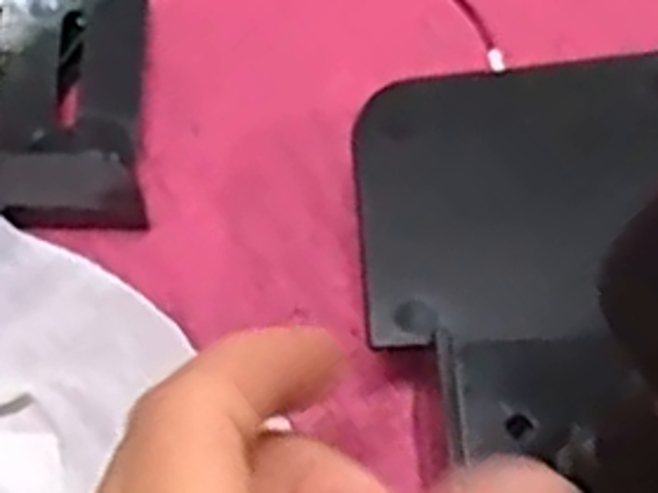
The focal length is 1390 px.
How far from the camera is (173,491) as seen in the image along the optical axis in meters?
0.193

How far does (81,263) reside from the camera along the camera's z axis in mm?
295

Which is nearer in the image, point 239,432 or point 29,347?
point 239,432

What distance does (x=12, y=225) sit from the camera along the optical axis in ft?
0.965

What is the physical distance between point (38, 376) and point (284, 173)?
2.80 inches

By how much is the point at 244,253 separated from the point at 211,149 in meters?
0.025

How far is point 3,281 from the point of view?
291 millimetres

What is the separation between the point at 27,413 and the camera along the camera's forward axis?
280 mm

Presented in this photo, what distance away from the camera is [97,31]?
310 mm

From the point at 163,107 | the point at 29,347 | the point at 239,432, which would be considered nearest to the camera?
the point at 239,432

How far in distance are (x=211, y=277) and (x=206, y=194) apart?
19mm

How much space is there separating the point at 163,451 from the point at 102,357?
90 mm

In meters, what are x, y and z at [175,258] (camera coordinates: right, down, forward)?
(-0.033, 0.003, 0.299)

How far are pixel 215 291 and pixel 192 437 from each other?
0.099m

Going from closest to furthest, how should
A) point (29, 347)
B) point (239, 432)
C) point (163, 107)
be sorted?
point (239, 432)
point (29, 347)
point (163, 107)

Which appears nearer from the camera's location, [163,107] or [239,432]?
[239,432]

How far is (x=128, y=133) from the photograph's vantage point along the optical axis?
0.299 meters

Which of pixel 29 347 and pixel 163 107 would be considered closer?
pixel 29 347

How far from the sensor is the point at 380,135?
288 millimetres

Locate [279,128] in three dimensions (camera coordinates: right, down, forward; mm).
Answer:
(-11, -26, 310)

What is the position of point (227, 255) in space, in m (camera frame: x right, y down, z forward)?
(-0.022, 0.002, 0.301)

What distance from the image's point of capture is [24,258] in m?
0.293
